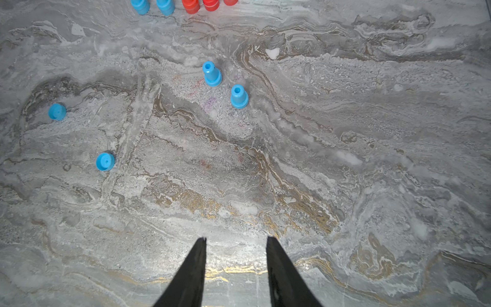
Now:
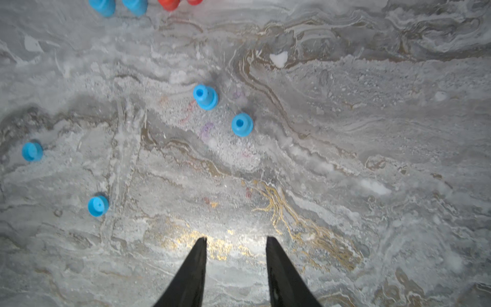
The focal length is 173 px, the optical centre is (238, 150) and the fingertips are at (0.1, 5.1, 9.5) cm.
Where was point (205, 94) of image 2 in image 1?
[212, 68]
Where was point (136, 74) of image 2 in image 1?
[157, 56]
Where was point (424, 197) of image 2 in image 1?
[390, 168]
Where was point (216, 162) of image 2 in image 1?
[215, 130]
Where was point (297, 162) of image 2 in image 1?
[283, 133]
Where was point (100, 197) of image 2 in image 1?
[108, 154]
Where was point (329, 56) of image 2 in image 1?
[311, 53]
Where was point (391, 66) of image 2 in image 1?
[359, 63]
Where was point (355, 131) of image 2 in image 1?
[332, 111]
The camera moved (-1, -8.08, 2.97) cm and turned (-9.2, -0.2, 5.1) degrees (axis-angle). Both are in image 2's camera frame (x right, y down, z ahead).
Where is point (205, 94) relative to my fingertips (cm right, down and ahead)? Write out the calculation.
Same point in image 1: (212, 68)
Lens distortion: small
Without the rotation = (212, 68) rotated by (9.2, 0.2, -5.1) degrees = (201, 34)
Parallax in y = 34 - 94 = -60 px
Pixels from centre = 34 - 150 = -116 px
Depth = (focal length · move down - pixels from centre · move ahead) / parallax = (173 · (-8.08) - (-116) · 2.97) / (-60) = (-1397.84 - (-344.52)) / (-60) = -1053.32 / (-60) = 17.6 cm
Right of the camera ≈ -3.4 cm
Down from the camera ≈ -5.3 cm
Offset = (right, down, depth) - fingertips = (-3.4, -5.3, 17.6) - (0.1, 5.1, 9.5) = (-3.5, -10.4, 8.1) cm
Between the fingers? no
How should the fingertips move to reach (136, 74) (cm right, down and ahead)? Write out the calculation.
Same point in image 1: (157, 56)
Lens distortion: small, but non-square pixels can throw off triangulation
Depth ≈ 23.2 cm
Right of the camera ≈ -13.7 cm
Down from the camera ≈ -9.5 cm
Offset = (right, down, depth) - fingertips = (-13.7, -9.5, 23.2) - (0.1, 5.1, 9.5) = (-13.8, -14.6, 13.7) cm
Between the fingers? no
